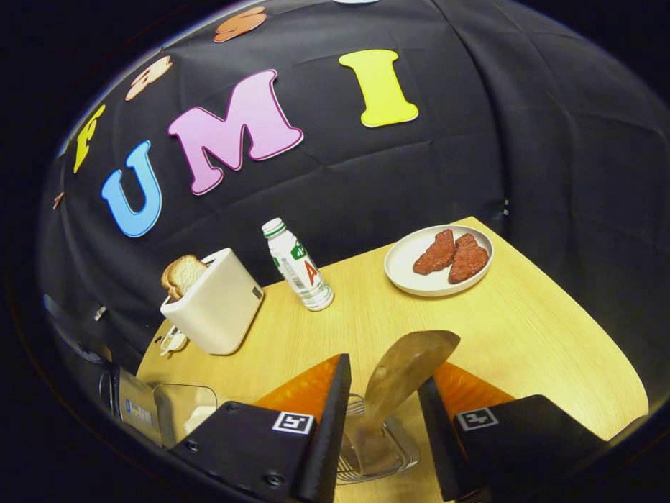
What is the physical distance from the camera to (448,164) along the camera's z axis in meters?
0.562

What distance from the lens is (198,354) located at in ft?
1.466

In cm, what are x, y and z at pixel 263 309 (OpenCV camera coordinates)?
(-17.5, 15.4, 52.1)

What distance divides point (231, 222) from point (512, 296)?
678mm

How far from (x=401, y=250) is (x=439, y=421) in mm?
422

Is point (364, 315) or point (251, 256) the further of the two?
point (251, 256)

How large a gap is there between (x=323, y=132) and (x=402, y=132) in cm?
20.8

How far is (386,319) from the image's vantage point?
0.339m

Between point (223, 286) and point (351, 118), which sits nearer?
point (223, 286)

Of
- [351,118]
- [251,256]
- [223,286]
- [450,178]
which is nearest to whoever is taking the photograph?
[223,286]

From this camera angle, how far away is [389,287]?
0.404 meters

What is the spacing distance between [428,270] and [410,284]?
0.043 metres

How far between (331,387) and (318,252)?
581mm

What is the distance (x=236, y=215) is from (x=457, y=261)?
0.566 m

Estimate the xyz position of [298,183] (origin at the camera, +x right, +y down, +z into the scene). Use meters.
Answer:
(-0.100, -0.198, 0.581)

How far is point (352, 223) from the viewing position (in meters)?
0.637

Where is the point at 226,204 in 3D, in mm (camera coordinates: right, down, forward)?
(-310, -148, 592)

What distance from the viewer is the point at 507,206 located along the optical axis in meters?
0.609

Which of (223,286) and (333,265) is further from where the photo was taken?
(333,265)

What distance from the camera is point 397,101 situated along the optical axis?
1.585 feet

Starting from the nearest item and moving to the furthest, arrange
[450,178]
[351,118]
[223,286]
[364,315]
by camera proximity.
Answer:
1. [364,315]
2. [223,286]
3. [351,118]
4. [450,178]

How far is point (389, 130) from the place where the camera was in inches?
20.54

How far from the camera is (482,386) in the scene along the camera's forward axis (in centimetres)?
7.5
